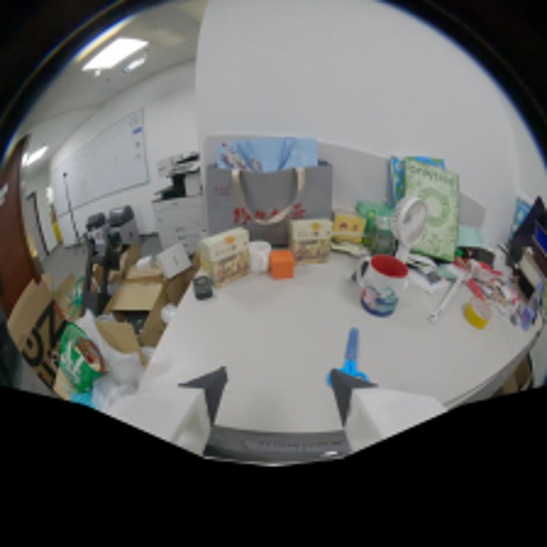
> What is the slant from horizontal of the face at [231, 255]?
Approximately 88°
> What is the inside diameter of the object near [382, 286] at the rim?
Approximately 76 mm
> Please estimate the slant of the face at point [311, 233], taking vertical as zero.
Approximately 3°
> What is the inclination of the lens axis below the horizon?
Approximately 34°
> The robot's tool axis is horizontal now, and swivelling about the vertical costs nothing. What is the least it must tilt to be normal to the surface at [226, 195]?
Approximately 1°
